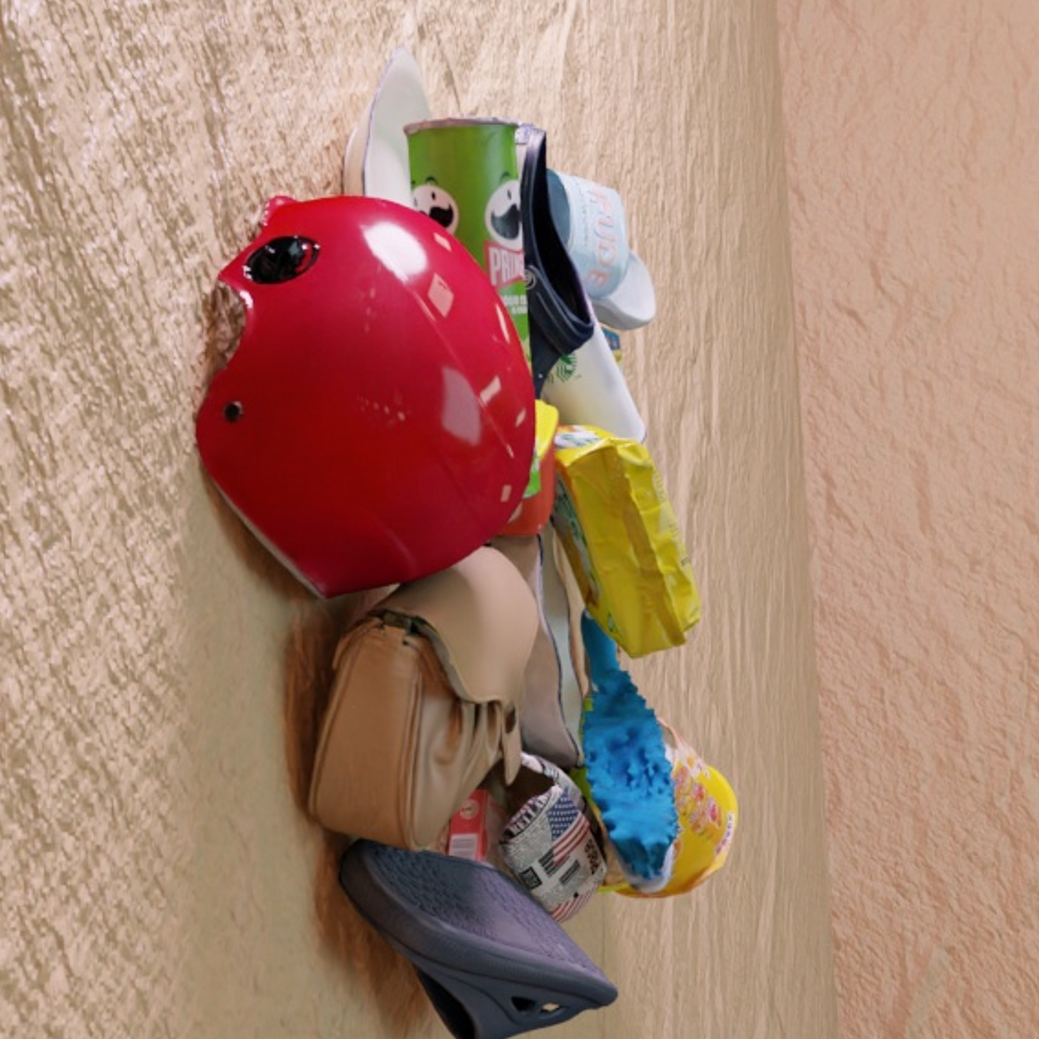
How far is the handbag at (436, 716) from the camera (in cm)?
97.7
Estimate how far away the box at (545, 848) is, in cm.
116.0
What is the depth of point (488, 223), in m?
1.01
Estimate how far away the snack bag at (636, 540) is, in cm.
126.7
